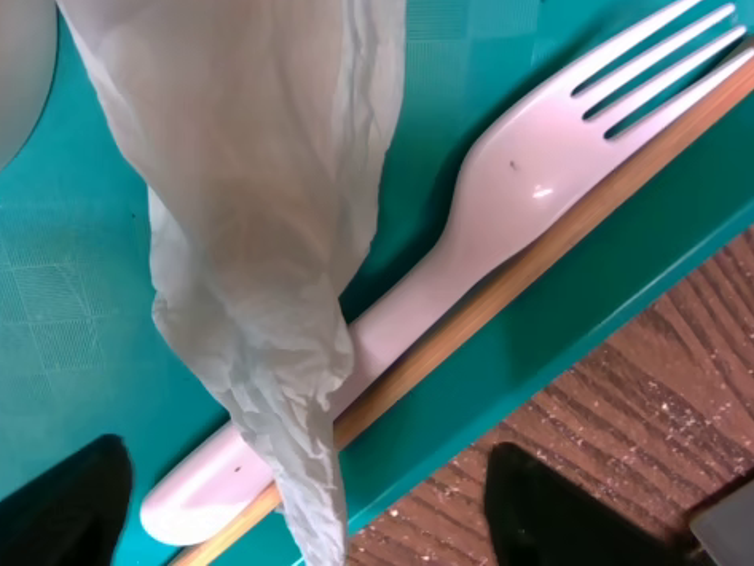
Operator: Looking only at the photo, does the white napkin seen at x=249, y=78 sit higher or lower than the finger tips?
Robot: higher
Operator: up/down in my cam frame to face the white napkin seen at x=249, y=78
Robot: up
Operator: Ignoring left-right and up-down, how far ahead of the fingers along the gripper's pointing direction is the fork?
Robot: ~2.7 centimeters
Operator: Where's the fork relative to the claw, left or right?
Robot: right
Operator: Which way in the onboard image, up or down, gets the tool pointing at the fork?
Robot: up
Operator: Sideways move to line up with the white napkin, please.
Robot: 0.8 centimeters left
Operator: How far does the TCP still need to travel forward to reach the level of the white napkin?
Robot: ~1.2 centimeters
